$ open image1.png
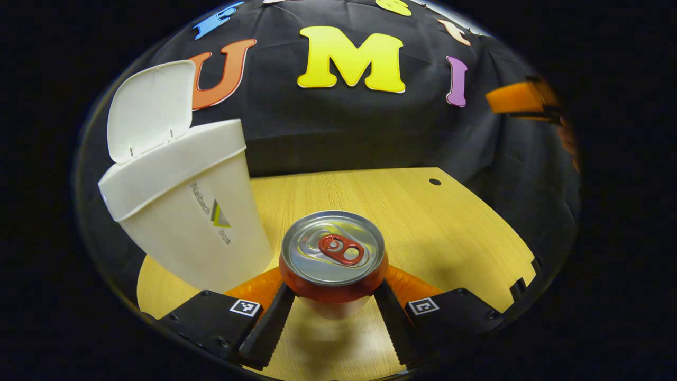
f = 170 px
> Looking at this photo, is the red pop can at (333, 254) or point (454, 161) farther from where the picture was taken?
Point (454, 161).
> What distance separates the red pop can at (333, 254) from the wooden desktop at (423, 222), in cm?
38.2 centimetres.
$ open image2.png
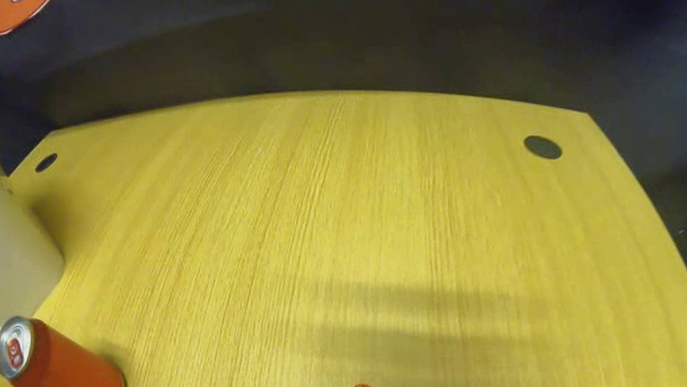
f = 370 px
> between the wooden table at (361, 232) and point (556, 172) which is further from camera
Point (556, 172).
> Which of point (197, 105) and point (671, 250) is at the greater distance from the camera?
Point (197, 105).
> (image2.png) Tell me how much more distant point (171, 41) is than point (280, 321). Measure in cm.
19.3 centimetres.
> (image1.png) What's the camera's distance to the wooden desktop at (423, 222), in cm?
39.0 centimetres.
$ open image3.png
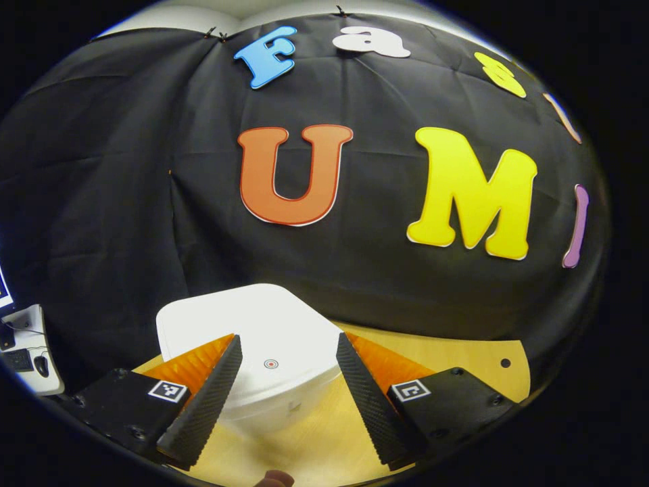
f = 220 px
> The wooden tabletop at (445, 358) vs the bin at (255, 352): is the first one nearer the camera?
No.
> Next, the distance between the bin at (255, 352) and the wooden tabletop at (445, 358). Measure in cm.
56.1 centimetres.
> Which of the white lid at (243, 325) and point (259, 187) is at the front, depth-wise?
The white lid at (243, 325).
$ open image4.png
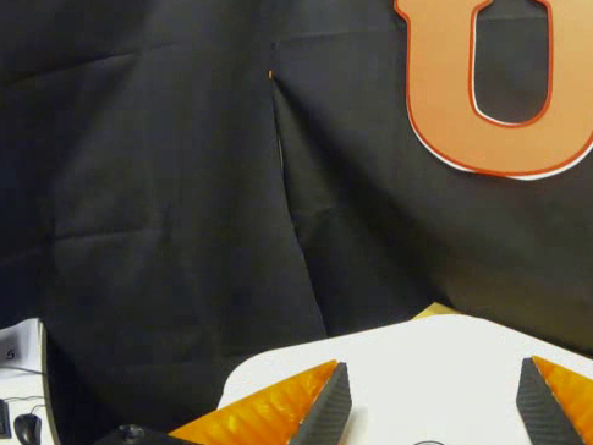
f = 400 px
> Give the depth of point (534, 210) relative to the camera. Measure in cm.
38.9 centimetres.
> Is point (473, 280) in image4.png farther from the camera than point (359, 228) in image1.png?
Yes.
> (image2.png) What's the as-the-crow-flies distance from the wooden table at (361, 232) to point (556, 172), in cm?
25.9 centimetres.
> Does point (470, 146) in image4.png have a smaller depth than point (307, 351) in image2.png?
No.
